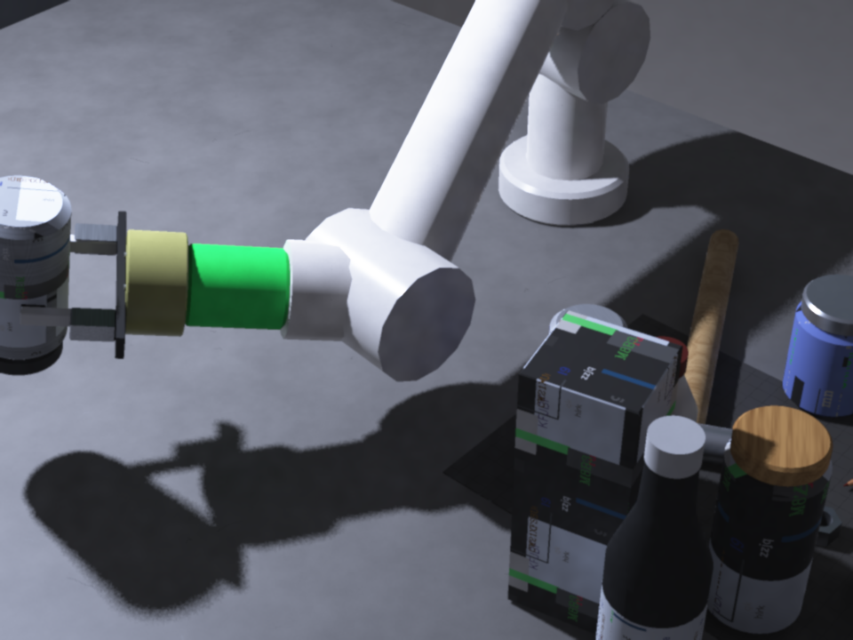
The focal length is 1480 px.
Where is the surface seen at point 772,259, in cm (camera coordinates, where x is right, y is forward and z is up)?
(30.3, 129.6, 5.3)

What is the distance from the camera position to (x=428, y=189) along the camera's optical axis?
1062mm

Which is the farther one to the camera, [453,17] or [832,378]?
[453,17]

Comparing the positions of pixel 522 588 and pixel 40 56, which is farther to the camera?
pixel 40 56

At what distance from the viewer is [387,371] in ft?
3.360

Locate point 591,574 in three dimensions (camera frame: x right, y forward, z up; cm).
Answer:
(10.3, 92.7, -16.0)

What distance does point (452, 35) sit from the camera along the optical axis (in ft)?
5.376

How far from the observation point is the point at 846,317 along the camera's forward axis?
1071mm

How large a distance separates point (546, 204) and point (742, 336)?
0.222 m

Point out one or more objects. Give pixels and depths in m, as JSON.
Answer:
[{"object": "jar", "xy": [768, 517], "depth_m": 0.889}]

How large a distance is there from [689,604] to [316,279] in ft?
1.157

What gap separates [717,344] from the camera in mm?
1166

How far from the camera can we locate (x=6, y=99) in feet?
4.998

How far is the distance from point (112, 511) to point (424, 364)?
0.244 m

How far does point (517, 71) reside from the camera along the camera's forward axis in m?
1.126

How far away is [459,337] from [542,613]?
0.685 feet

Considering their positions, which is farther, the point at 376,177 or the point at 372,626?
the point at 376,177

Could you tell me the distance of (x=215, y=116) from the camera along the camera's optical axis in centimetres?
149.6
